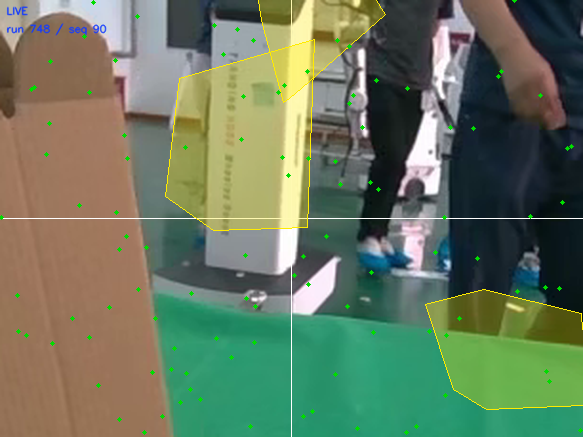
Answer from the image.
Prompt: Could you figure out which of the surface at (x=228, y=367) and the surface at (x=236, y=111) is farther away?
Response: The surface at (x=236, y=111)

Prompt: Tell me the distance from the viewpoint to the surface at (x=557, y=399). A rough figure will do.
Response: Approximately 650 mm

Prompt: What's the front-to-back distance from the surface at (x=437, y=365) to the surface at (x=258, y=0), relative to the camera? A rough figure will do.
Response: Approximately 1991 mm

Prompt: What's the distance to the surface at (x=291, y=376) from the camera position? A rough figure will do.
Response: Approximately 681 mm

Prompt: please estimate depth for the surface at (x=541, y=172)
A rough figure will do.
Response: Approximately 1533 mm

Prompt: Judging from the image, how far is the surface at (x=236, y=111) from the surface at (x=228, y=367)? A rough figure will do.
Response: Approximately 2137 mm

